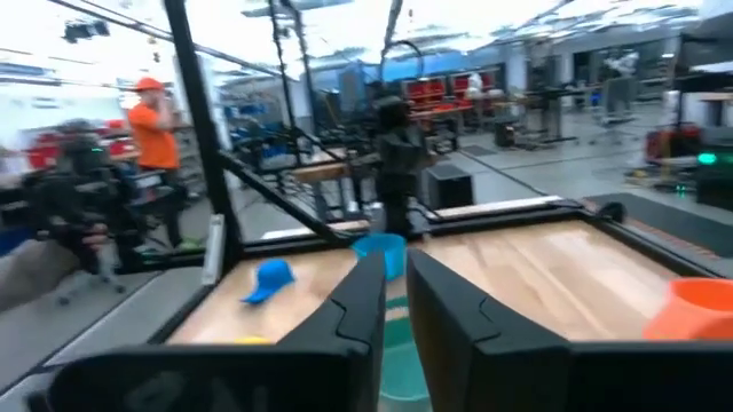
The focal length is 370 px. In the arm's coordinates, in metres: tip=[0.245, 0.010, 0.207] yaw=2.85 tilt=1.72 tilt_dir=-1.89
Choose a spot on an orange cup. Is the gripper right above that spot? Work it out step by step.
Orange cup: at (695, 315)
Where the gripper would land: below the image
Offset right in the image: about 0.271 m
Offset up in the image: about 0.206 m
Image right, in the arm's axes = (cos(yaw), sin(yaw)) = (cos(2.85), sin(2.85)) = (-0.958, 0.287)
Image up, in the arm's axes = (-sin(yaw), cos(yaw)) = (-0.287, -0.958)
Move = offset right * image right + offset up * image up = 0.271 * (-0.958, 0.287) + 0.206 * (-0.287, -0.958) = (-0.319, -0.120) m
Target = tip + move = (0.245, 0.010) + (-0.319, -0.120) = (-0.074, -0.110) m
Length of the move = sqrt((-0.319)^2 + (-0.120)^2) = 0.341 m
Lined up (within 0.02 m)? 0.341 >= 0.02, so no
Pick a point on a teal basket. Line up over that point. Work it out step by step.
Teal basket: at (403, 388)
Where the gripper would land: below the image
Offset right in the image: about -0.005 m
Offset up in the image: about 0.216 m
Image right, in the arm's axes = (cos(yaw), sin(yaw)) = (cos(2.85), sin(2.85)) = (-0.958, 0.287)
Image up, in the arm's axes = (-sin(yaw), cos(yaw)) = (-0.287, -0.958)
Move = offset right * image right + offset up * image up = -0.005 * (-0.958, 0.287) + 0.216 * (-0.287, -0.958) = (-0.057, -0.208) m
Target = tip + move = (0.245, 0.010) + (-0.057, -0.208) = (0.188, -0.198) m
Length of the move = sqrt((-0.057)^2 + (-0.208)^2) = 0.216 m
Lined up before moving (within 0.02 m)? 0.216 >= 0.02, so no
